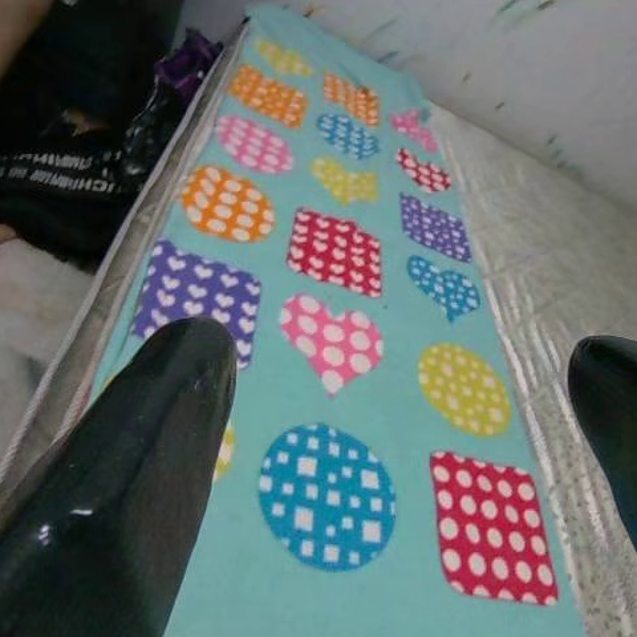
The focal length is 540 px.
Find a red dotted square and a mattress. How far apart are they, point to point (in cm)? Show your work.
Red dotted square: pixel (494, 550), depth ~ 51.4 cm
Mattress: pixel (573, 266), depth ~ 109.2 cm
Gap across the image ~ 43.6 cm
Depth gap = 109.2 - 51.4 = 57.8 cm
Total distance = sqrt(gap across the image**2 + depth gap**2) = sqrt(43.6**2 + 57.8**2) = 72.4 cm
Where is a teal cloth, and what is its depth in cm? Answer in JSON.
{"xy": [247, 587], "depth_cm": 38.3}
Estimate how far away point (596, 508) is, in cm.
63.0
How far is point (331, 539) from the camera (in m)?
0.439
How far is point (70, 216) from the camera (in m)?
0.946
